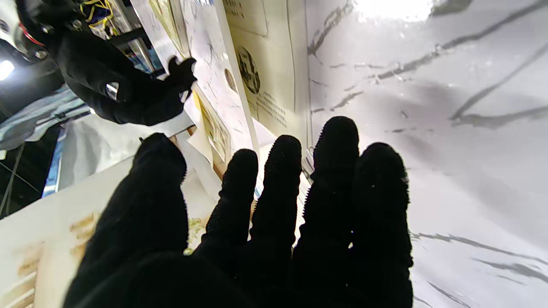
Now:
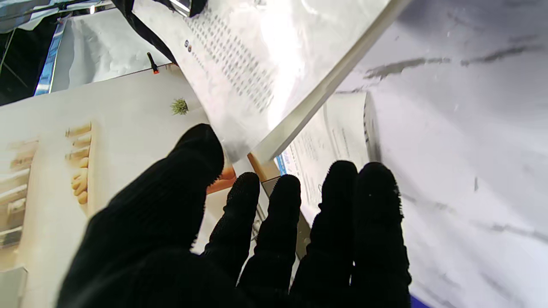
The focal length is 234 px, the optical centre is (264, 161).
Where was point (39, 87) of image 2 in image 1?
[46, 189]
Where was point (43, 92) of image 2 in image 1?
[49, 192]
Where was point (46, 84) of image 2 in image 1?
[53, 185]
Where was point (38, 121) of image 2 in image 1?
[44, 222]
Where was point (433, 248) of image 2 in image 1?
hidden
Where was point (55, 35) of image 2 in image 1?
[58, 139]
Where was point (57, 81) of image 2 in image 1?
[63, 180]
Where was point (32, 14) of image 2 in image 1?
[36, 128]
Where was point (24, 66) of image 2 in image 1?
[34, 172]
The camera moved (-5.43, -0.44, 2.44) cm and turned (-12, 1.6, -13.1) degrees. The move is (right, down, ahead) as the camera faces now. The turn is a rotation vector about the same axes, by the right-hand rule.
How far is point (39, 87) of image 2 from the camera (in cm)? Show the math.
In image 1: (46, 189)
Lens distortion: small
Corrected for the turn = (46, 189) rotated by (12, -1.6, 13.1) degrees = (34, 87)
Disparity in x = 34 - 39 = -5 px, too small to triangulate
Estimated depth ≈ 173.0 cm
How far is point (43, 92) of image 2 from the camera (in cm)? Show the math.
In image 1: (49, 192)
Lens distortion: small
Corrected for the turn = (49, 192) rotated by (12, -1.6, 13.1) degrees = (37, 91)
Disparity in x = 37 - 43 = -6 px, too small to triangulate
Estimated depth ≈ 169.4 cm
